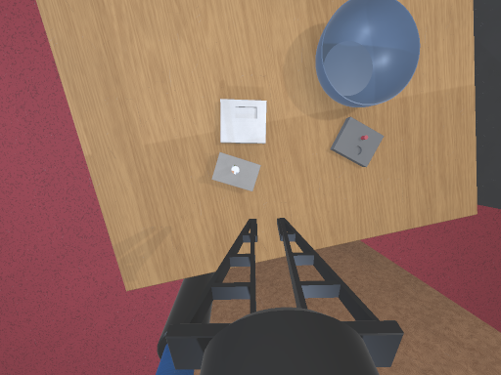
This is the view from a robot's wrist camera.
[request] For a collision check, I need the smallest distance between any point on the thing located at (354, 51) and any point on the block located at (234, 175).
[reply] roughly 15 cm
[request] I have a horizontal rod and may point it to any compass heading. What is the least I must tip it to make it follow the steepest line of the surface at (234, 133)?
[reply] roughly 0°
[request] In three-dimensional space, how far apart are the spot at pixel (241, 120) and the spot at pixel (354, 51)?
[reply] roughly 23 cm
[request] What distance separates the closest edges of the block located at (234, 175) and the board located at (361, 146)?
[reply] roughly 13 cm
